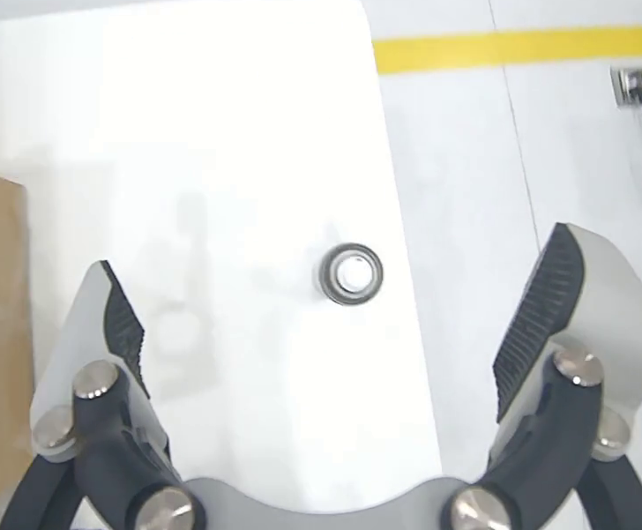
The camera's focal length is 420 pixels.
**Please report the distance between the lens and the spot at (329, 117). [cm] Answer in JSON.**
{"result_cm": 38.4}

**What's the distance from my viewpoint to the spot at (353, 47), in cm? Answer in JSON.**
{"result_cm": 38.5}

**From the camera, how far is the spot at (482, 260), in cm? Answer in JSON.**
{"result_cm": 99.1}

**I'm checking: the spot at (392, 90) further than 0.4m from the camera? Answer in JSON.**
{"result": true}

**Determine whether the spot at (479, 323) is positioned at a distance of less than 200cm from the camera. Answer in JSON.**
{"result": true}

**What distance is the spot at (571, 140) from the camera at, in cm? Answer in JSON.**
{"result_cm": 102.6}

